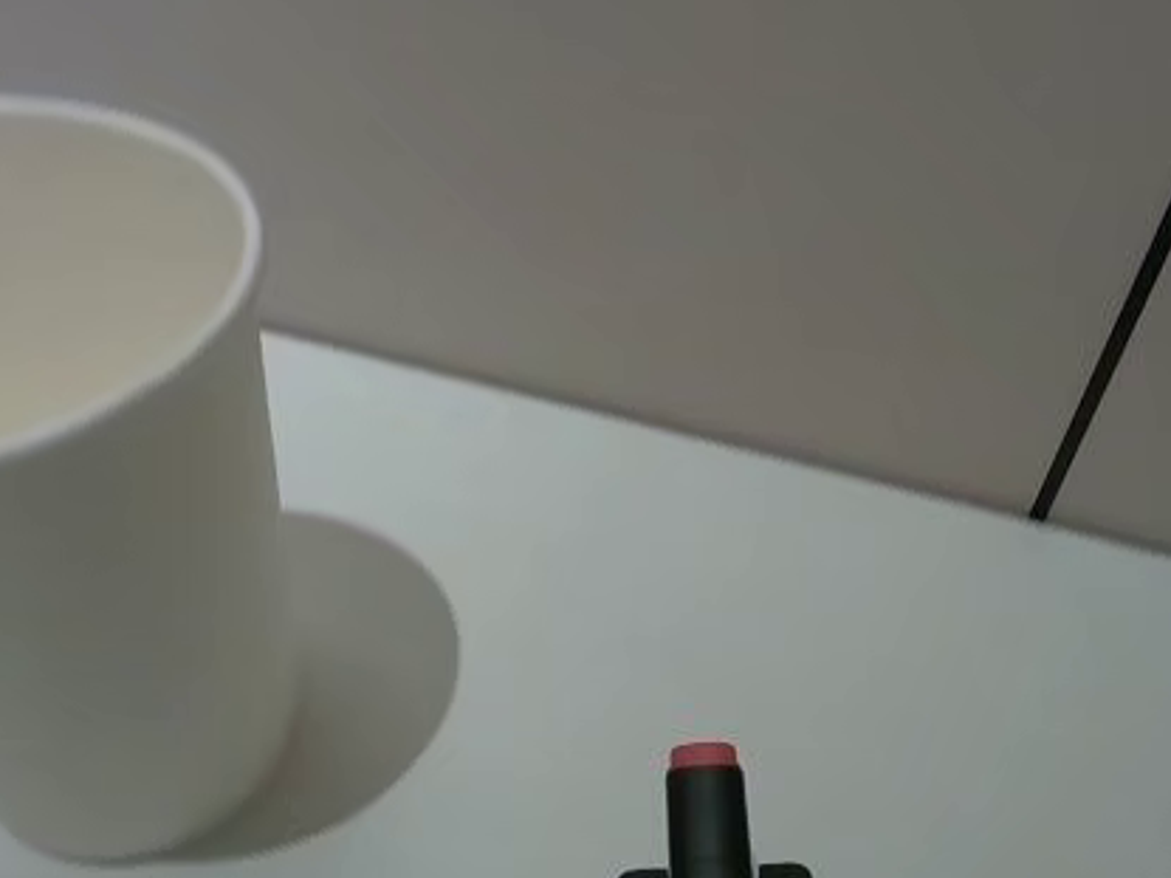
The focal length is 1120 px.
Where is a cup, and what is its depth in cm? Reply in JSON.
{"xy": [38, 574], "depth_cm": 13.5}
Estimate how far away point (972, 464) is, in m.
0.274
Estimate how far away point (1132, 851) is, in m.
0.227
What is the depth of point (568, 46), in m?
0.215
